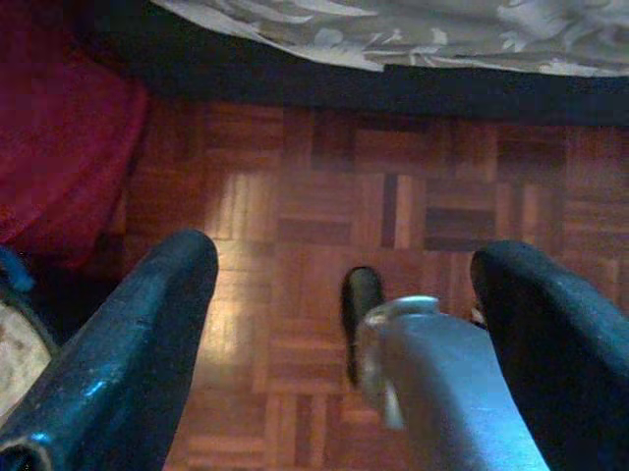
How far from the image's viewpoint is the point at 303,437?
2.208ft

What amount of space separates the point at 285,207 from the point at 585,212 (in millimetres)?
538

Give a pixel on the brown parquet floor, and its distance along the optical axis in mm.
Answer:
(296, 196), 676 mm

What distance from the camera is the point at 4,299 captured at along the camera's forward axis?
41.3cm

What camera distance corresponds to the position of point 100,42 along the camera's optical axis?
476 mm

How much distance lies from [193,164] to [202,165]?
0.016m

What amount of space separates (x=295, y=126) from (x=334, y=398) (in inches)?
18.58

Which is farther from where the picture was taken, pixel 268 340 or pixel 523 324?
pixel 268 340

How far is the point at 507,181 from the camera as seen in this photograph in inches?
27.33

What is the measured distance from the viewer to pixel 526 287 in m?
0.078

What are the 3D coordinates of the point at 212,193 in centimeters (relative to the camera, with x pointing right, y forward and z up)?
(-17.3, 67.0, 6.8)

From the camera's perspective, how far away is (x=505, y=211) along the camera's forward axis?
695 millimetres

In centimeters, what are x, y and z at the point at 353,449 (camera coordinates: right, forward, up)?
(6.6, 67.3, -37.2)

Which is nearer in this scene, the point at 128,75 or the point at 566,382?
the point at 566,382

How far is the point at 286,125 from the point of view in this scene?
673mm

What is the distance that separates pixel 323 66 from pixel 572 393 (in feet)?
1.617

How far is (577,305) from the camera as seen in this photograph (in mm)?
67

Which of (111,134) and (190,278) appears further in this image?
(111,134)
